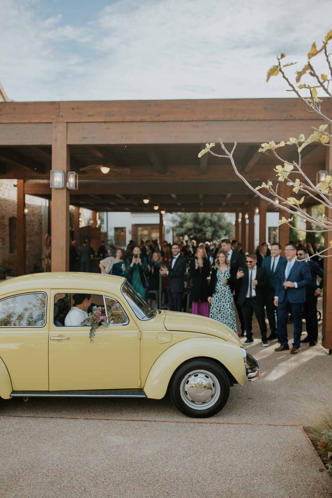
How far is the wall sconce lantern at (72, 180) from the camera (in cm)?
750.0
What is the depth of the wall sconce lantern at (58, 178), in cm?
739.5
